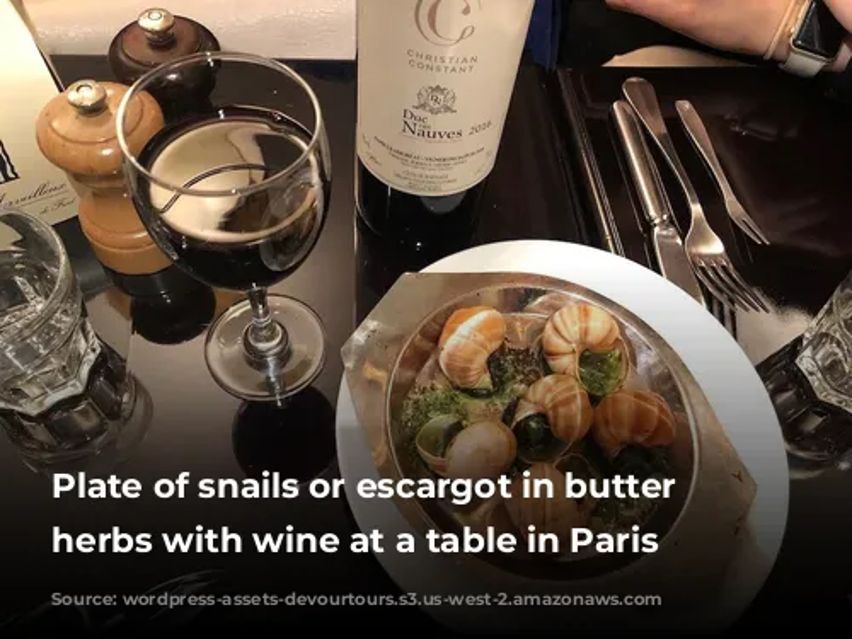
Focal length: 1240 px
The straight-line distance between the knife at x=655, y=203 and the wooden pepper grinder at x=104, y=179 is 31.3 cm.
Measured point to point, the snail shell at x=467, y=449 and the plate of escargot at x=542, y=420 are 4.4 cm apart.
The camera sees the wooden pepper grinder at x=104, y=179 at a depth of 64.6 cm.
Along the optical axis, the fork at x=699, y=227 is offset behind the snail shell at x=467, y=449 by 12.6 cm.
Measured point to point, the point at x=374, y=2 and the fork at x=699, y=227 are 25.7 cm apart.
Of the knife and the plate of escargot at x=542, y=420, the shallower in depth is the plate of escargot.
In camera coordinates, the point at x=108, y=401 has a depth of 66.3 cm.
